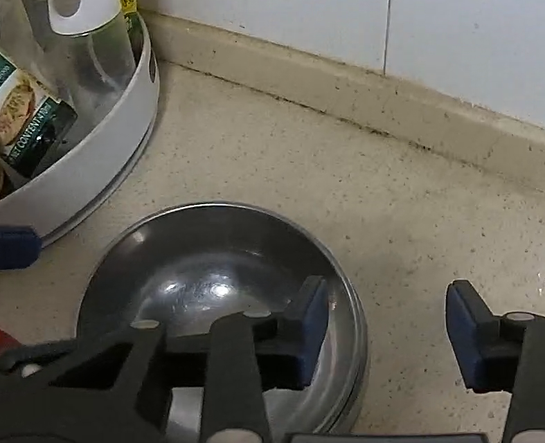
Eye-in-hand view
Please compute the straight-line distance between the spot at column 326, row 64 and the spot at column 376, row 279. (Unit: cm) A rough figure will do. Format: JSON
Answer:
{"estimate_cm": 18}
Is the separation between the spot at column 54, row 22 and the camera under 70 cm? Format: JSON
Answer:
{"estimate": true}
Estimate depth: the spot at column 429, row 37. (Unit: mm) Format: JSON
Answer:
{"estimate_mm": 327}
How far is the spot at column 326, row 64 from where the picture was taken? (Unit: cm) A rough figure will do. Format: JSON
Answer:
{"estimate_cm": 39}
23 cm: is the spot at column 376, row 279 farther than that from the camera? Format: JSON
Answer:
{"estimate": true}
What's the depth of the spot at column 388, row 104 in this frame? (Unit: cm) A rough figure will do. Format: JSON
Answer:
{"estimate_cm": 37}
